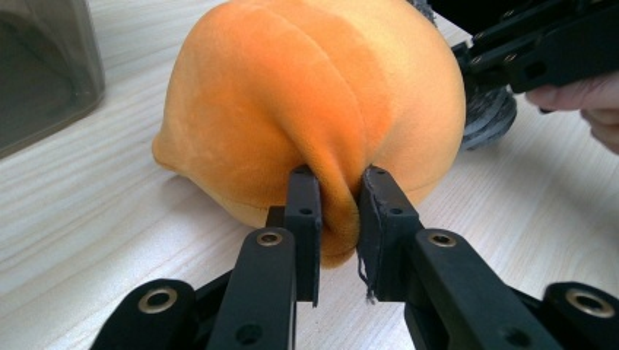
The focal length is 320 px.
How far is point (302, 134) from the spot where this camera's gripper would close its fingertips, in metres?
0.032

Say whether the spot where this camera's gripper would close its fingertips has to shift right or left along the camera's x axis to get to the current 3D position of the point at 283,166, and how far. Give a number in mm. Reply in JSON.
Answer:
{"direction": "left", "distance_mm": 18}

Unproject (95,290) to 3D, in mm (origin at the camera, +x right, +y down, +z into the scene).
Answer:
(-90, 50, 133)

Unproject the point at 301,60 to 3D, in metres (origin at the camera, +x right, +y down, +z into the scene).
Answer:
(-0.002, -0.031, 0.086)

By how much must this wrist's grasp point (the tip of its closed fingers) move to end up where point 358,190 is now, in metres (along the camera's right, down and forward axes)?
(0.005, -0.002, -0.016)

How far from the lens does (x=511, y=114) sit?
20.2cm

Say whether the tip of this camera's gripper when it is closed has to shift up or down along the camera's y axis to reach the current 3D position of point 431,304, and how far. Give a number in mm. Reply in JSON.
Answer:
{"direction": "down", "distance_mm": 21}

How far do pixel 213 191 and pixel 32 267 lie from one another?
0.289 feet

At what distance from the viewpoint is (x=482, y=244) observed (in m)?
0.191

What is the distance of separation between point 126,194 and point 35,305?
2.24 inches

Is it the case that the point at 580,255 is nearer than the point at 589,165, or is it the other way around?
the point at 580,255

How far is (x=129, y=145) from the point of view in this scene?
0.581 feet

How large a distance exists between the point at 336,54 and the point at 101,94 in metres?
0.161

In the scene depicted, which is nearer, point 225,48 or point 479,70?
point 225,48

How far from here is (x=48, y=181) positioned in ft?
0.510

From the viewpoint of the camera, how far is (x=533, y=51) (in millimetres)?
146

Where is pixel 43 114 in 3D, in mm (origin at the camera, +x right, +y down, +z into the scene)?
(-143, -32, 169)

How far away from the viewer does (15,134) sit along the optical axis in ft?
0.524

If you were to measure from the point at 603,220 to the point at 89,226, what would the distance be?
0.325 m

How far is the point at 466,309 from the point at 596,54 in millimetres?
155

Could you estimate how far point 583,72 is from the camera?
14.3cm

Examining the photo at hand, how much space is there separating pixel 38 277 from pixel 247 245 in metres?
0.122

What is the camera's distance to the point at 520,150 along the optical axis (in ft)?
0.826

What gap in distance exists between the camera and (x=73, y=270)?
13.6cm

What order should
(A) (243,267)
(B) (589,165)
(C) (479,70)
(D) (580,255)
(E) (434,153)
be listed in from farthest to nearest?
(B) (589,165) → (D) (580,255) → (C) (479,70) → (E) (434,153) → (A) (243,267)

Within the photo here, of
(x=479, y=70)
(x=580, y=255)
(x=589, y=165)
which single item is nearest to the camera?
(x=479, y=70)

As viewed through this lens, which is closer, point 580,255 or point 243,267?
point 243,267
